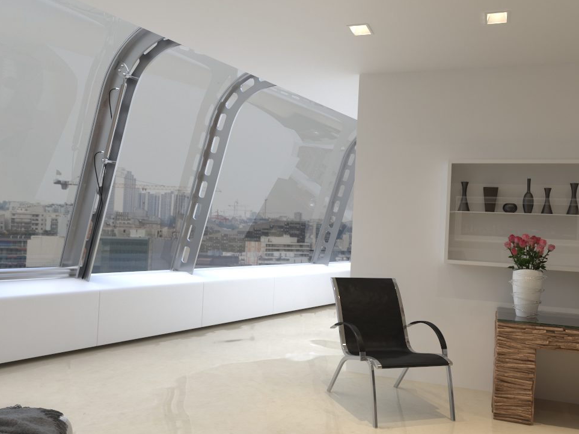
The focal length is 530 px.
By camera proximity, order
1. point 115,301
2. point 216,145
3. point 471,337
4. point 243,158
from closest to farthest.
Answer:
point 471,337
point 115,301
point 216,145
point 243,158

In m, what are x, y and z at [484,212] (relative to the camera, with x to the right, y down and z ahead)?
(1.69, -0.04, 4.60)

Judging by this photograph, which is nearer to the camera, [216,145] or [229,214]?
[216,145]

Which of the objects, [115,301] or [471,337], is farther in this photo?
[115,301]

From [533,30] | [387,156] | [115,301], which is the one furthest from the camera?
[115,301]

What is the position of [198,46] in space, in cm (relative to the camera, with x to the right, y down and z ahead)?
(-80, -148, 466)

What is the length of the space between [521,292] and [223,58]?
327cm

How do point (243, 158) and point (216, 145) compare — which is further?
point (243, 158)

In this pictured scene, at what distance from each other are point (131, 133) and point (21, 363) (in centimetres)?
256

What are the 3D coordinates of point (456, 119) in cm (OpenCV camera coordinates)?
(153, -89, 489)

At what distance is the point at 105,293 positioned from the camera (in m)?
5.58

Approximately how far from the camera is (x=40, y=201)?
17.3 ft

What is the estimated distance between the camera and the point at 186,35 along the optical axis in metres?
4.41

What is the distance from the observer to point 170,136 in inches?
248

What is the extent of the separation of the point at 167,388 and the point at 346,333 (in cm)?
153

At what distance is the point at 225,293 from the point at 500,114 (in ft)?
13.5

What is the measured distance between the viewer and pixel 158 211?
21.4ft

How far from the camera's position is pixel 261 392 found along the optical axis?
438 cm

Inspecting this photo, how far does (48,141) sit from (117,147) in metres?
0.64

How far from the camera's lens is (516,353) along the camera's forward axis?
392 cm

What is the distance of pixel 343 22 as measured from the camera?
3957mm

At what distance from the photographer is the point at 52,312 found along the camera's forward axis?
5092mm

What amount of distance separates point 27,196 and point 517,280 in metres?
4.47
